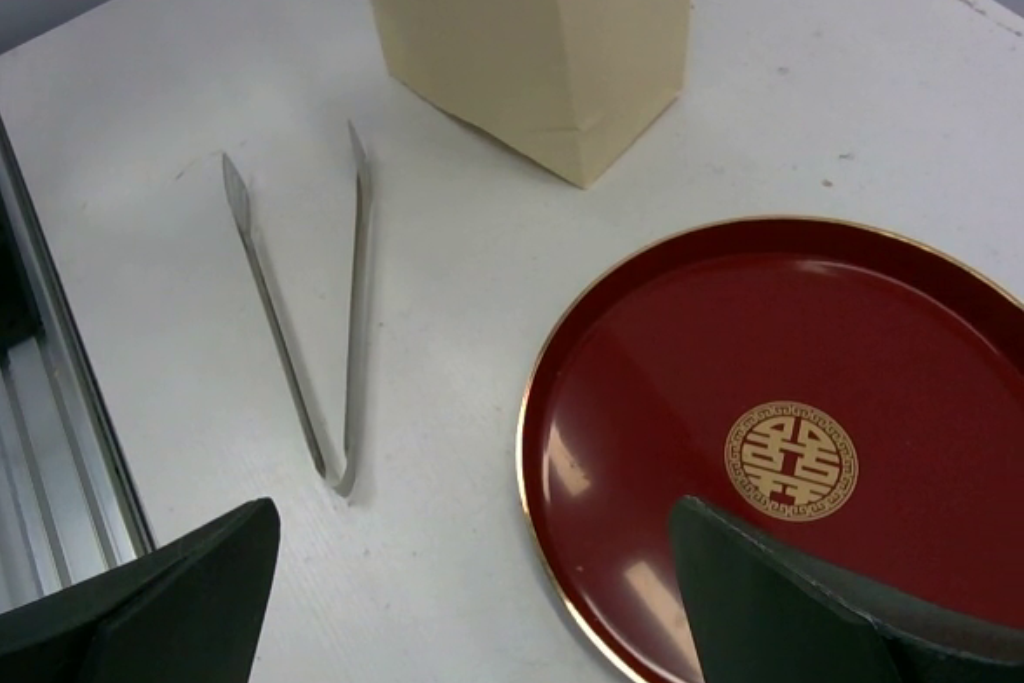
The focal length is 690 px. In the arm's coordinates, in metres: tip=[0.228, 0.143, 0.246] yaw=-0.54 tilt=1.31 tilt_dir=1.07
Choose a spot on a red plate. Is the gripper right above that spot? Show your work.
Red plate: pixel (808, 375)
Going straight down, the gripper lands at: (539, 634)
Gap right in the image ≈ 0.161 m
Gap up in the image ≈ 0.143 m
Image right, in the arm's axes = (cos(yaw), sin(yaw)) = (cos(-0.54), sin(-0.54)) = (0.858, -0.514)
Image up, in the arm's axes = (-sin(yaw), cos(yaw)) = (0.514, 0.858)
Move = gap right × image right + gap up × image up = 0.161 × (0.858, -0.514) + 0.143 × (0.514, 0.858) = (0.212, 0.040) m
New position = tip + move = (0.228, 0.143) + (0.212, 0.040) = (0.440, 0.183) m
Length of the move = √(0.212² + 0.040²) = 0.216 m
Lined up (within 0.02 m)? 0.216 ≥ 0.02, so no
